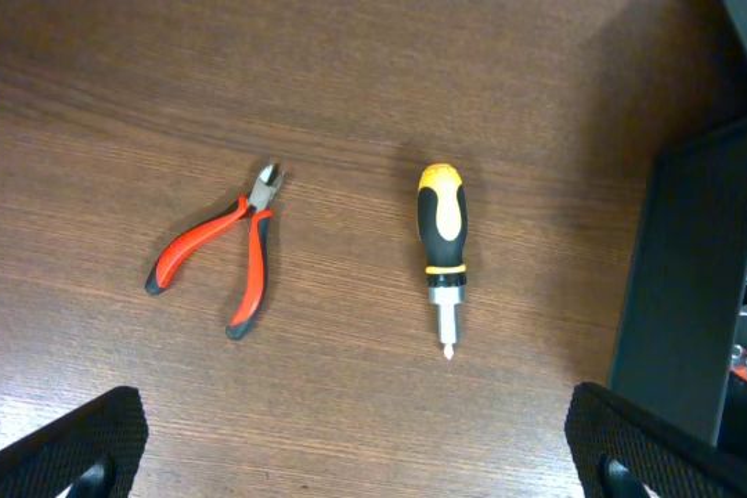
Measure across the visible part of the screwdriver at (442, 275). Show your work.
True size ≈ 11.1 cm
Endpoints: (442, 163), (442, 343)
Size in the image = 343 - 163 = 180 px
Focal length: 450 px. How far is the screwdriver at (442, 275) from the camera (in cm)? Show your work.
Distance from the camera = focal length · true size / size in the image = 450 · 11.1 / 180 = 27.8 cm
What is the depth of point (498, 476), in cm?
28.5
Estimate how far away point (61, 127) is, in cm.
28.8
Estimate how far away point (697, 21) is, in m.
0.318
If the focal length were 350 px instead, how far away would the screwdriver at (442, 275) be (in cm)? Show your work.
Distance from the camera = focal length · true size / size in the image = 350 · 11.1 / 180 = 21.6 cm
